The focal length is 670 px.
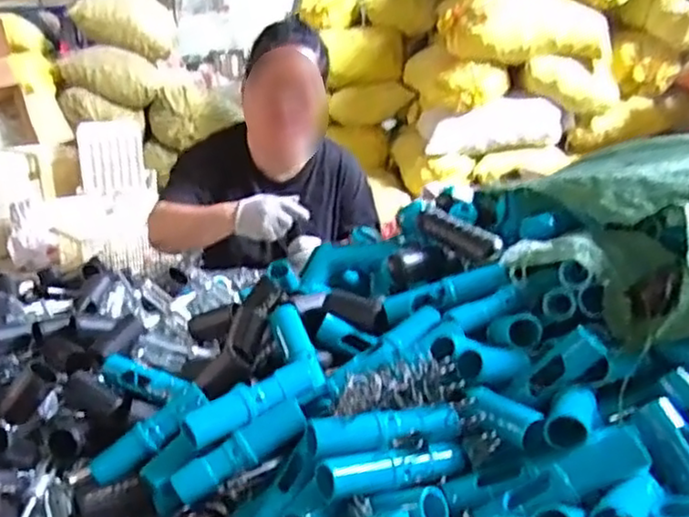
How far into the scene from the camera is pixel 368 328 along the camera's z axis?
26.49 inches

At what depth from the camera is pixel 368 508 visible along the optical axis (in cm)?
47.2

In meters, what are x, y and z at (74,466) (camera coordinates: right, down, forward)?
(-0.256, 0.196, 0.581)

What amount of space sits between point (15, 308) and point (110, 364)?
0.223 meters

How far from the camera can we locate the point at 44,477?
56.5 cm

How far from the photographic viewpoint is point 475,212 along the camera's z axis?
2.850 ft

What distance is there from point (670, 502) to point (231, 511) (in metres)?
0.308

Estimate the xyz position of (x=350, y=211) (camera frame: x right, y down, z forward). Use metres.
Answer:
(0.003, -0.101, 1.630)

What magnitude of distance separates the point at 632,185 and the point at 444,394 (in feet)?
1.085

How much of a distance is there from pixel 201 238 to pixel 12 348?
63.4 centimetres

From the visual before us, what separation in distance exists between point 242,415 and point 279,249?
102.5cm

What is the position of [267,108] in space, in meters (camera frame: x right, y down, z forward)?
(-0.178, -0.312, 1.508)

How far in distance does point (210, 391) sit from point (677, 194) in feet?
1.529

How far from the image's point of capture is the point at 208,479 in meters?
0.510

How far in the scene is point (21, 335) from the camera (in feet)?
2.405

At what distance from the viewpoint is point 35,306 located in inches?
31.72

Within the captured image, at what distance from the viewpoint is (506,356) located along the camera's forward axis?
57.9 cm

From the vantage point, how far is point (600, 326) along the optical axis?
0.585 meters
